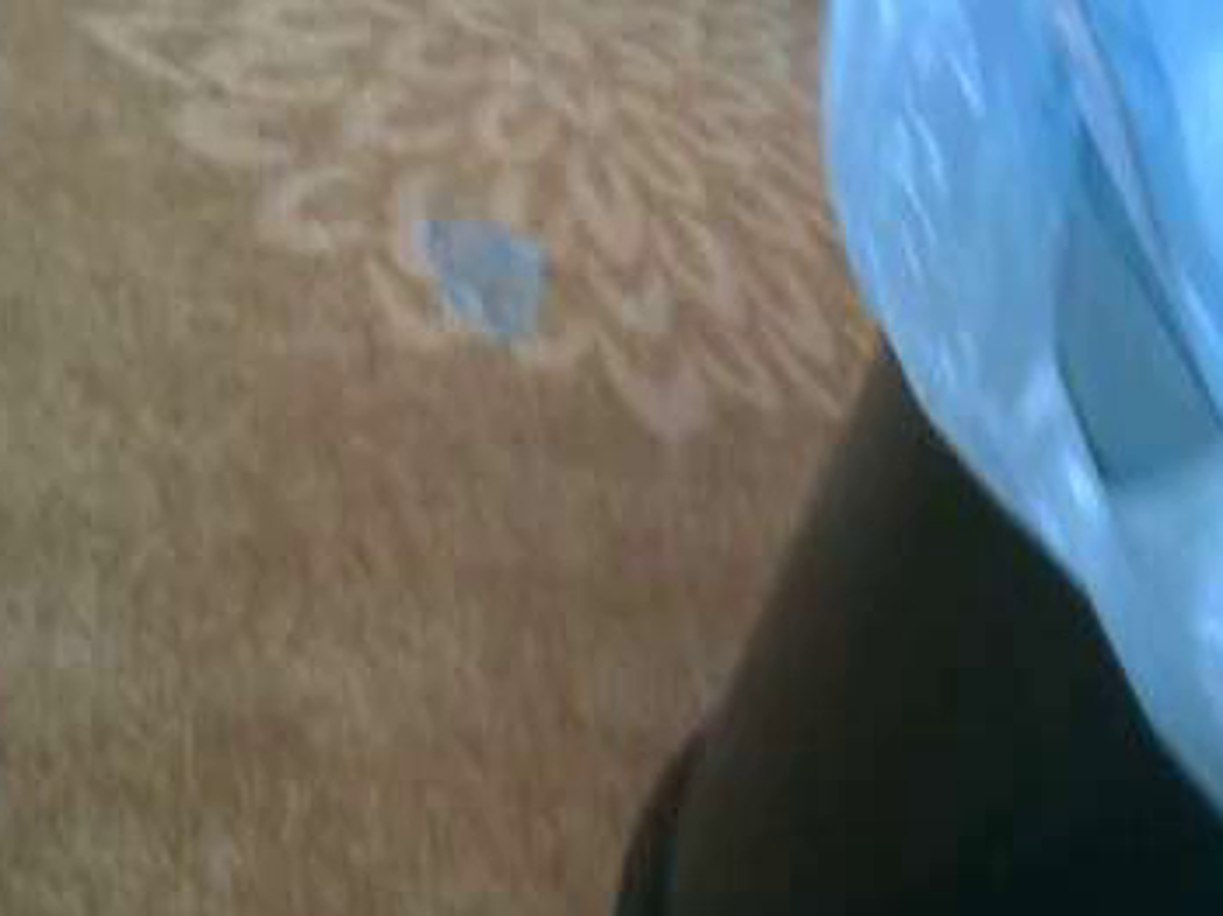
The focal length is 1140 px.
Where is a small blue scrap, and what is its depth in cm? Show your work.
Location: (490, 270)
Opposite edges: (435, 279), (543, 286)
Size in pixels = √((543 - 435)² + (286 - 279)²) = 108 px
Actual size ≈ 4.3 cm
Depth = focal length × actual size / size in pixels = 1140 × 4.3 / 108 = 45.4 cm
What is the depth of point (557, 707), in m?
0.352
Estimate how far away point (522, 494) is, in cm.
39.3
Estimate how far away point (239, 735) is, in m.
0.302
